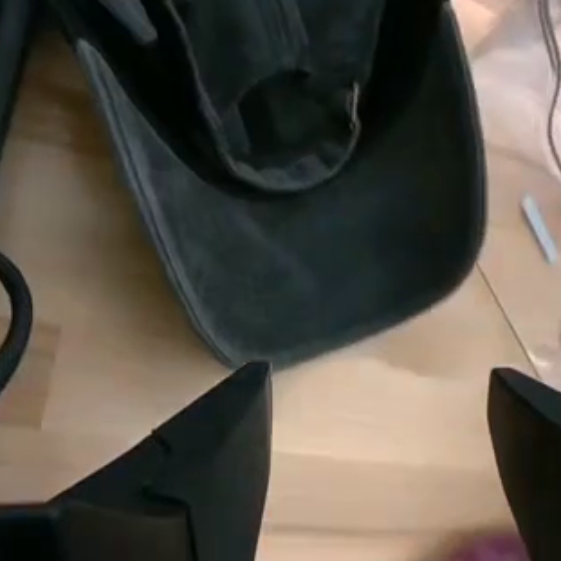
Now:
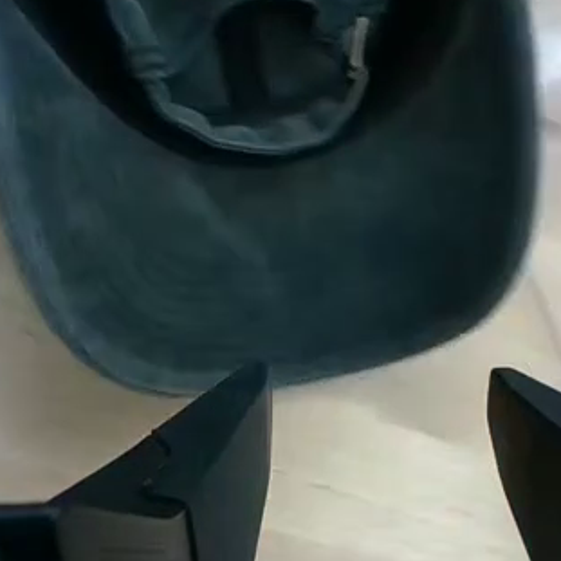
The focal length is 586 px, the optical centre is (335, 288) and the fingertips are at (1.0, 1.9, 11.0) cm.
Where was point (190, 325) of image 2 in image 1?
[258, 317]
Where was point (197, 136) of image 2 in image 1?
[257, 186]
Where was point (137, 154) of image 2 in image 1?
[214, 202]
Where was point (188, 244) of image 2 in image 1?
[254, 263]
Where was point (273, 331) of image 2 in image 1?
[313, 317]
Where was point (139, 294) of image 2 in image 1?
[234, 305]
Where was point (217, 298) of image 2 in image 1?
[276, 299]
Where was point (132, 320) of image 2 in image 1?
[234, 324]
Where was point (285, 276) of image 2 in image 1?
[317, 276]
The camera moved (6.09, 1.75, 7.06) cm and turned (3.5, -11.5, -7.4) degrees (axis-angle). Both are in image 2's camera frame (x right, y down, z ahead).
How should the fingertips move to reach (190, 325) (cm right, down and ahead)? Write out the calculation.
Same point in image 1: (258, 317)
Lens distortion: small
Corrected for the turn = (258, 317) rotated by (-3.5, 11.5, 7.4) degrees = (370, 350)
Disparity in x = 370 − 190 = 180 px
Pixels from centre = 370 − 335 = 35 px
Depth = (focal length × move right − pixels from centre × move ahead) / disparity = (586 × 6.09 − 35 × 7.06) / 180 = (3568.74 − 247.1) / 180 = 3321.64 / 180 = 18.5 cm
Right of the camera = (x − centre x) × depth / focal length = (190 − 335) × 18.5 / 586 = -4.6 cm
Down from the camera = (y − centre y) × depth / focal length = (325 − 288) × 18.5 / 586 = 1.2 cm
From the fingertips = (right, down, depth) − fingertips = (-4.6, 1.2, 18.5) − (1.0, 1.9, 11.0) = (-5.6, -0.7, 7.5) cm
Between the fingers? no
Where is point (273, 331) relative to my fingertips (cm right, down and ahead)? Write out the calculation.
Same point in image 1: (313, 317)
Lens distortion: small
Corrected for the turn = (313, 317) rotated by (-3.5, 11.5, 7.4) degrees = (425, 358)
Disparity in x = 425 − 273 = 152 px
Pixels from centre = 425 − 335 = 90 px
Depth = (focal length × move right − pixels from centre × move ahead) / disparity = (586 × 6.09 − 90 × 7.06) / 152 = (3568.74 − 635.4) / 152 = 2933.34 / 152 = 19.3 cm
Right of the camera = (x − centre x) × depth / focal length = (273 − 335) × 19.3 / 586 = -2.0 cm
Down from the camera = (y − centre y) × depth / focal length = (331 − 288) × 19.3 / 586 = 1.4 cm
From the fingertips = (right, down, depth) − fingertips = (-2.0, 1.4, 19.3) − (1.0, 1.9, 11.0) = (-3.0, -0.5, 8.3) cm
Between the fingers? no
